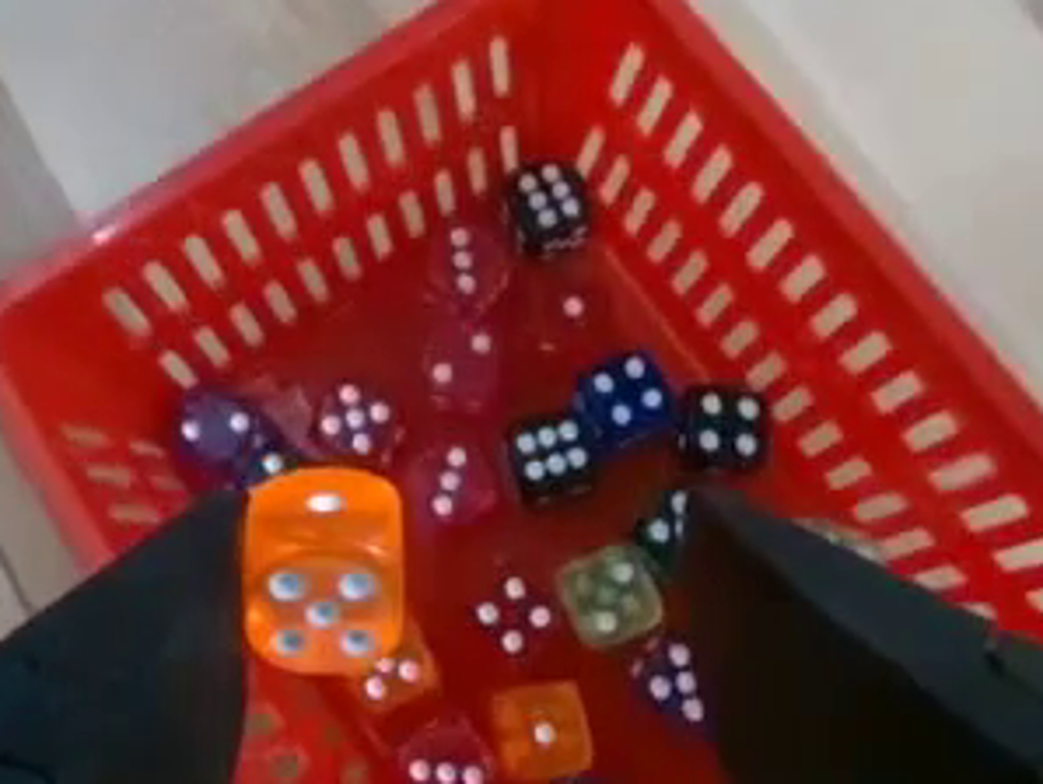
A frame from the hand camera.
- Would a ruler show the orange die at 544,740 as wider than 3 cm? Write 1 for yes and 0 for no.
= 0
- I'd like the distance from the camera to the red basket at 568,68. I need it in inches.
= 7.3
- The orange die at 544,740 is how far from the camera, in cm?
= 18.1
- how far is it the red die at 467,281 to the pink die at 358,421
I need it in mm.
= 32
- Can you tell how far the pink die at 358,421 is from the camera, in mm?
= 199
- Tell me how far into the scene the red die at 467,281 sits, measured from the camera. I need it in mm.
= 206
